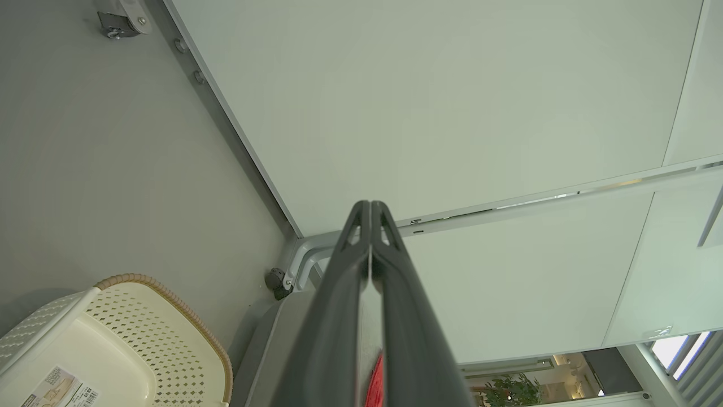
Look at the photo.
which farther point (x=283, y=133) vs point (x=527, y=326) ... point (x=527, y=326)
camera depth of point (x=185, y=154) ... 67.0 cm
depth of point (x=80, y=282) ... 41.4 cm
depth reading for point (x=572, y=77) ... 64.5 cm
point (x=84, y=215) depth value ... 43.9 cm
point (x=624, y=315) range from camera ... 117.1 cm
